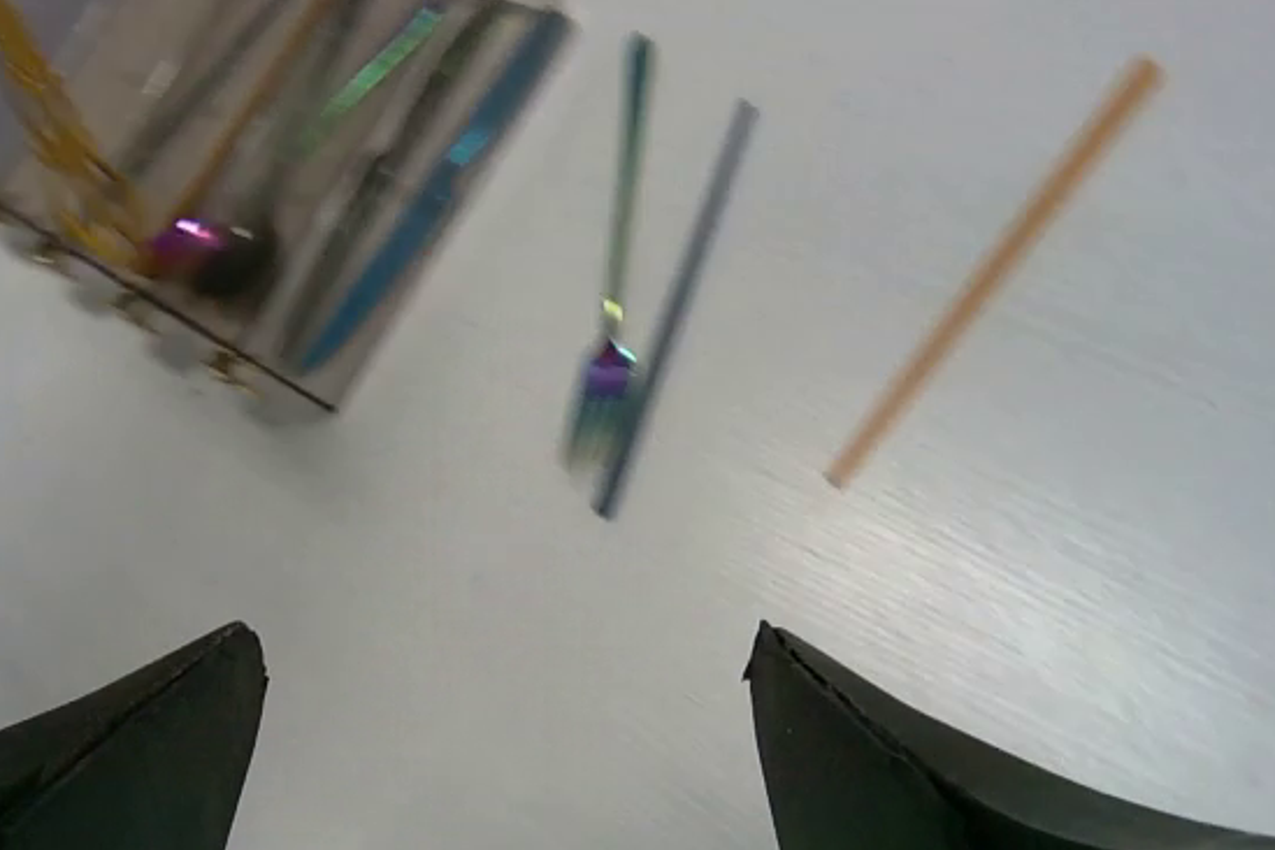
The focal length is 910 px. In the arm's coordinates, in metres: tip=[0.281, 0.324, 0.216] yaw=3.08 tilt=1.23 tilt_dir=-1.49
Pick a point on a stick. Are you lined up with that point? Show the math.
Stick: at (1143, 75)
Going straight down, the gripper lands at: (739, 755)
Error right in the image ≈ 0.165 m
Error up in the image ≈ 0.236 m
Image right, in the arm's axes = (cos(yaw), sin(yaw)) = (cos(3.08), sin(3.08)) = (-0.998, 0.062)
Image up, in the arm's axes = (-sin(yaw), cos(yaw)) = (-0.062, -0.998)
Move = error right × image right + error up × image up = 0.165 × (-0.998, 0.062) + 0.236 × (-0.062, -0.998) = (-0.179, -0.225) m
Goal = tip + move = (0.281, 0.324) + (-0.179, -0.225) = (0.102, 0.099) m
Length of the move = √((-0.179)² + (-0.225)²) = 0.288 m
Lined up (within 0.02 m)? 0.288 ≥ 0.02, so no
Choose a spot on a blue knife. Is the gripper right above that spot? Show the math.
Blue knife: at (500, 105)
Going straight down, the gripper lands at: (739, 755)
Error right in the image ≈ -0.092 m
Error up in the image ≈ 0.308 m
Image right, in the arm's axes = (cos(yaw), sin(yaw)) = (cos(3.08), sin(3.08)) = (-0.998, 0.062)
Image up, in the arm's axes = (-sin(yaw), cos(yaw)) = (-0.062, -0.998)
Move = error right × image right + error up × image up = -0.092 × (-0.998, 0.062) + 0.308 × (-0.062, -0.998) = (0.073, -0.313) m
Goal = tip + move = (0.281, 0.324) + (0.073, -0.313) = (0.354, 0.011) m
Length of the move = √(0.073² + (-0.313)²) = 0.321 m
Lined up (within 0.02 m)? 0.321 ≥ 0.02, so no
